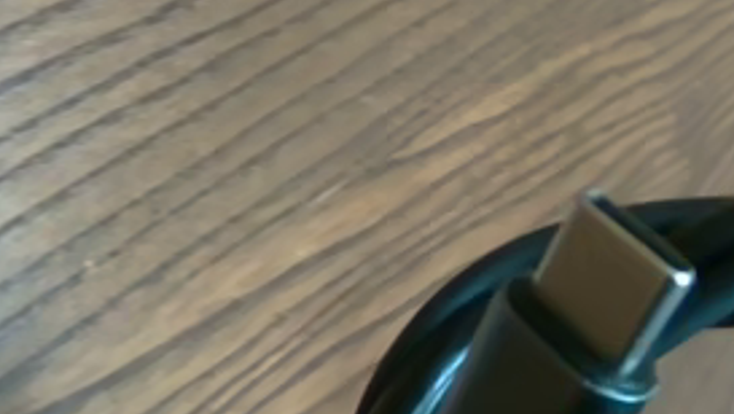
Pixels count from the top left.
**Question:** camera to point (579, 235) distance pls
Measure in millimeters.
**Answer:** Looks like 72 millimeters.

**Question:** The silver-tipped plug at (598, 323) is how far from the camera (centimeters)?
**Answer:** Around 6.9 centimeters.

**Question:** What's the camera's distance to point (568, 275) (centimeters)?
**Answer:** Roughly 7.1 centimeters.

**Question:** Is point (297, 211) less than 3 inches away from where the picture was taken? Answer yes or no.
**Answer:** no

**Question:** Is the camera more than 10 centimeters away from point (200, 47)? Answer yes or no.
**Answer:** yes

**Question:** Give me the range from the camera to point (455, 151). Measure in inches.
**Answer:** It's roughly 10.2 inches from the lens.

